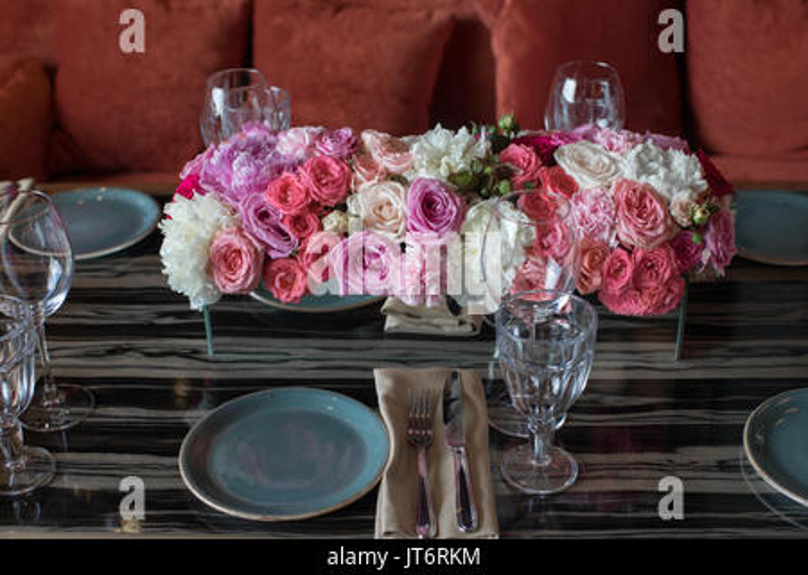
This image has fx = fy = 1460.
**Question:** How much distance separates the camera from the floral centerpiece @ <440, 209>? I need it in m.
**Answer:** 1.43

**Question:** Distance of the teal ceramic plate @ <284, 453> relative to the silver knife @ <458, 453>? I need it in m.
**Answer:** 0.17

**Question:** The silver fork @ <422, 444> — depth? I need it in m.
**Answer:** 1.38

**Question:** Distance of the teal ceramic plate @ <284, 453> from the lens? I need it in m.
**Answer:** 1.39

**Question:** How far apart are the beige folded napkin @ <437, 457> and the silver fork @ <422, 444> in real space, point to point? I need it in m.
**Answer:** 0.02

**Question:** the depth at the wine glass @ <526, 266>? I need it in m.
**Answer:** 1.41

